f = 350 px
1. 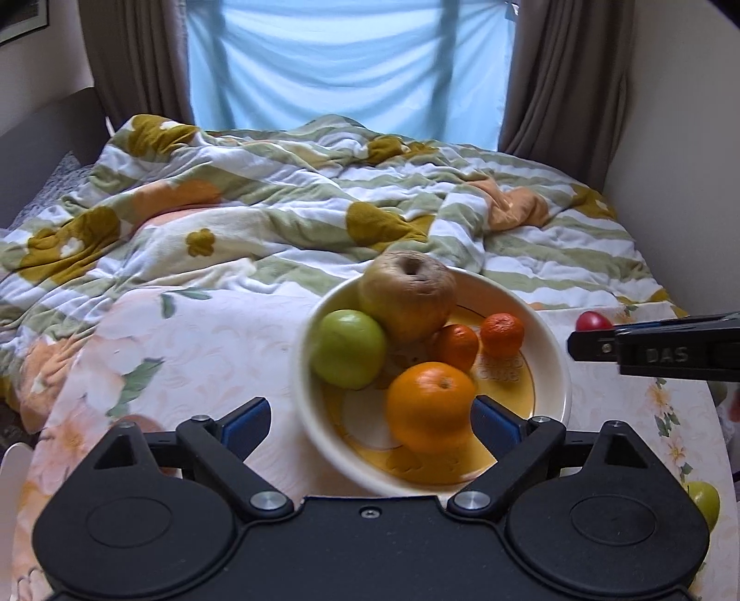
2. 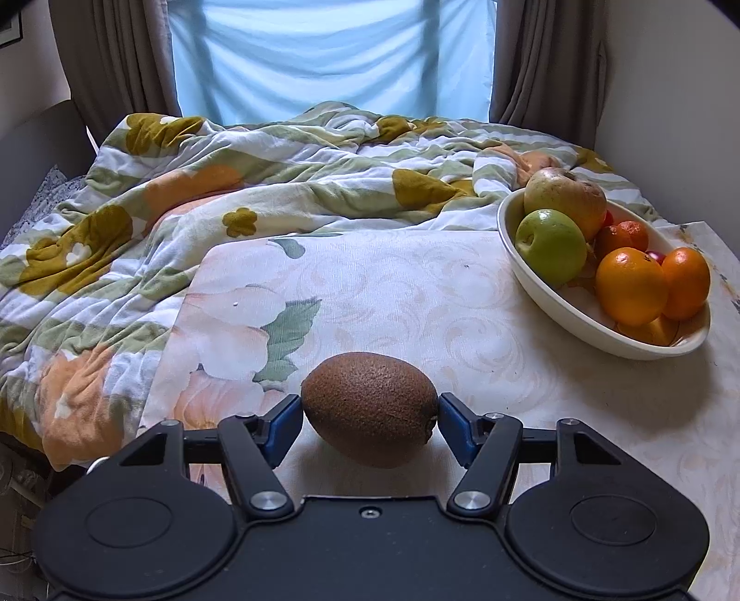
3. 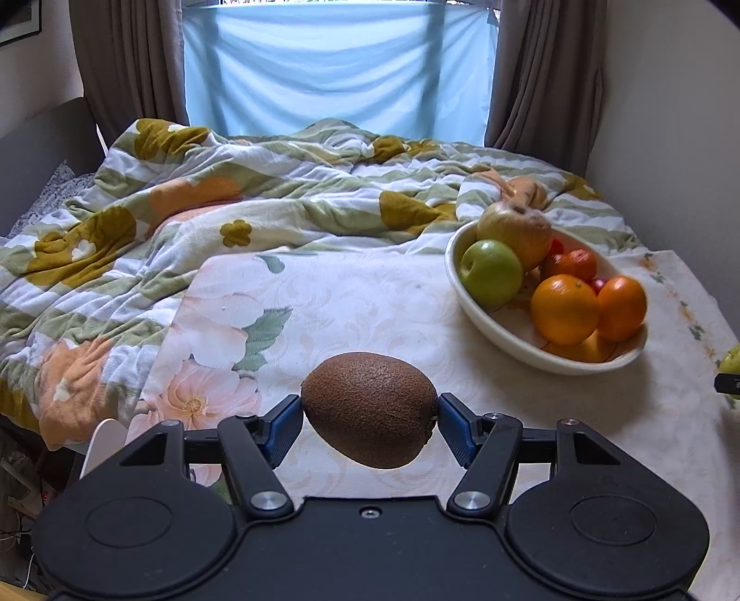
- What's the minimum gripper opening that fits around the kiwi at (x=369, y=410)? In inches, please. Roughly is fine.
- Approx. 2 in
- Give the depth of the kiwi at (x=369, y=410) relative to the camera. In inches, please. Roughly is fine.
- Approx. 5 in
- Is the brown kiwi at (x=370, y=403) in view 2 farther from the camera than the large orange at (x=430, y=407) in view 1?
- Nope
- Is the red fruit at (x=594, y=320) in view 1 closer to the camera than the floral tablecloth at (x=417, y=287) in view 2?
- Yep
